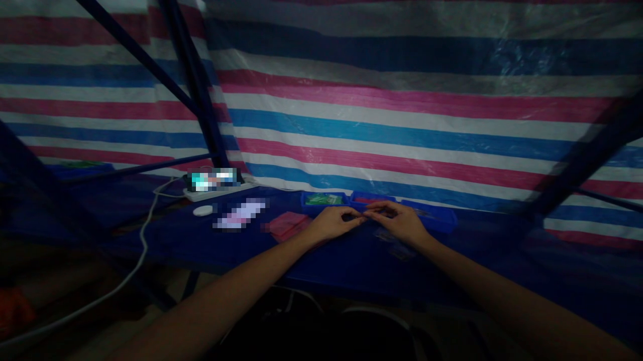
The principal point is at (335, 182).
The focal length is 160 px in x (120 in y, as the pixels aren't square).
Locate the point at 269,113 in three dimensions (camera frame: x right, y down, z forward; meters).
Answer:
(-0.219, -0.303, 0.542)

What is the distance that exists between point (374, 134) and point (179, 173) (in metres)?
0.939

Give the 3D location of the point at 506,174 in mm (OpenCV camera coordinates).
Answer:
(549, -36, 525)

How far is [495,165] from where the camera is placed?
0.534 metres

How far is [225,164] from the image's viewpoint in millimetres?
662

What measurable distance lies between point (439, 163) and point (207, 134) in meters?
0.828

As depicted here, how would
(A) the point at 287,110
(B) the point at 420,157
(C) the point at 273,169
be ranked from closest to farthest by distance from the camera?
(A) the point at 287,110 → (B) the point at 420,157 → (C) the point at 273,169

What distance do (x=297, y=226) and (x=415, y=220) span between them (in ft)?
0.910

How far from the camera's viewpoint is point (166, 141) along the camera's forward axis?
2.146 feet

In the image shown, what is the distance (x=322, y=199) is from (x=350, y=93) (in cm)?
44.7

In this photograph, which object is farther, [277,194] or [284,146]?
[277,194]

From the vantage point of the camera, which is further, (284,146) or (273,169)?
(273,169)

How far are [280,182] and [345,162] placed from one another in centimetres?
31.0

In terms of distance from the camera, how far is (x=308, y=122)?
0.543 metres

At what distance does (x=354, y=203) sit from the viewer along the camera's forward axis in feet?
1.645

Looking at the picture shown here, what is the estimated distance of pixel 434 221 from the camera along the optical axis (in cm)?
43.3

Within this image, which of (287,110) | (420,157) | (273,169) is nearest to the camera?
(287,110)

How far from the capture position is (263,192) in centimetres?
72.9

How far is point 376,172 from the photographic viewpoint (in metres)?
0.617

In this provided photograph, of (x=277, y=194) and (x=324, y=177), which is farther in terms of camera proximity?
(x=277, y=194)

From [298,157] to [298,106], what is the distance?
21.4 cm

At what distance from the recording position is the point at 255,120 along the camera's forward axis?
0.574 m

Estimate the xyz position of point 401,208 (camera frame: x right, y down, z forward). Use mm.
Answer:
(140, 71, 345)
